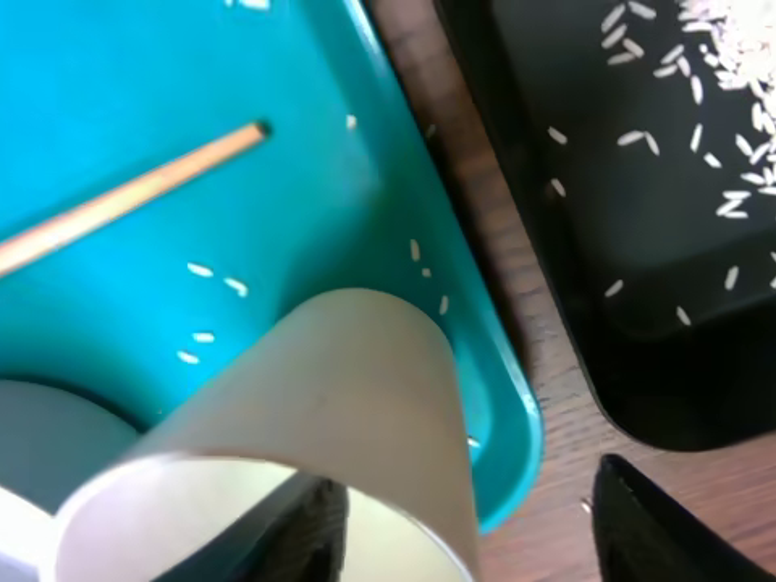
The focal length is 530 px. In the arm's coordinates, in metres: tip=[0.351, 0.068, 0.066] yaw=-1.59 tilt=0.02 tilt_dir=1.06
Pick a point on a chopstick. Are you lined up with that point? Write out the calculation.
Chopstick: at (109, 204)
Where the gripper would land: (466, 481)
Offset right in the picture: about -0.102 m
Offset up in the picture: about 0.032 m
Picture right, in the arm's axes = (cos(yaw), sin(yaw)) = (cos(-1.59), sin(-1.59)) = (-0.019, -1.000)
Picture up, in the arm's axes = (-sin(yaw), cos(yaw)) = (1.000, -0.019)
Move = offset right * picture right + offset up * picture up = -0.102 * (-0.019, -1.000) + 0.032 * (1.000, -0.019) = (0.034, 0.101) m
New position = tip + move = (0.351, 0.068) + (0.034, 0.101) = (0.385, 0.169) m
Distance to move = sqrt(0.034^2 + 0.101^2) = 0.107 m
Lined up (within 0.02 m)? 0.107 >= 0.02, so no
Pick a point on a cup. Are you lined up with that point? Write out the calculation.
Cup: at (327, 403)
Where the gripper would land: (466, 481)
Offset right in the picture: about -0.025 m
Offset up in the picture: about 0.013 m
Picture right, in the arm's axes = (cos(yaw), sin(yaw)) = (cos(-1.59), sin(-1.59)) = (-0.019, -1.000)
Picture up, in the arm's axes = (-sin(yaw), cos(yaw)) = (1.000, -0.019)
Move = offset right * picture right + offset up * picture up = -0.025 * (-0.019, -1.000) + 0.013 * (1.000, -0.019) = (0.013, 0.025) m
New position = tip + move = (0.351, 0.068) + (0.013, 0.025) = (0.364, 0.093) m
Distance to move = sqrt(0.013^2 + 0.025^2) = 0.028 m
Lined up (within 0.02 m)? 0.028 >= 0.02, so no
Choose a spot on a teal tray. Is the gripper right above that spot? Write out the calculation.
Teal tray: at (151, 81)
Where the gripper would land: (466, 481)
Offset right in the picture: about -0.083 m
Offset up in the picture: about 0.064 m
Picture right, in the arm's axes = (cos(yaw), sin(yaw)) = (cos(-1.59), sin(-1.59)) = (-0.019, -1.000)
Picture up, in the arm's axes = (-sin(yaw), cos(yaw)) = (1.000, -0.019)
Move = offset right * picture right + offset up * picture up = -0.083 * (-0.019, -1.000) + 0.064 * (1.000, -0.019) = (0.066, 0.082) m
New position = tip + move = (0.351, 0.068) + (0.066, 0.082) = (0.417, 0.150) m
Distance to move = sqrt(0.066^2 + 0.082^2) = 0.105 m
Lined up (within 0.02 m)? 0.105 >= 0.02, so no
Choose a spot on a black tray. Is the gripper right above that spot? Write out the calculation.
Black tray: at (731, 338)
Where the gripper would land: (466, 481)
Offset right in the picture: about 0.077 m
Offset up in the picture: about -0.006 m, ignoring height (the point only appears above the landing spot because of the viewpoint)
Picture right, in the arm's axes = (cos(yaw), sin(yaw)) = (cos(-1.59), sin(-1.59)) = (-0.019, -1.000)
Picture up, in the arm's axes = (-sin(yaw), cos(yaw)) = (1.000, -0.019)
Move = offset right * picture right + offset up * picture up = 0.077 * (-0.019, -1.000) + (-0.006) * (1.000, -0.019) = (-0.007, -0.077) m
New position = tip + move = (0.351, 0.068) + (-0.007, -0.077) = (0.344, -0.009) m
Distance to move = sqrt((-0.007)^2 + (-0.077)^2) = 0.077 m
Lined up (within 0.02 m)? 0.077 >= 0.02, so no
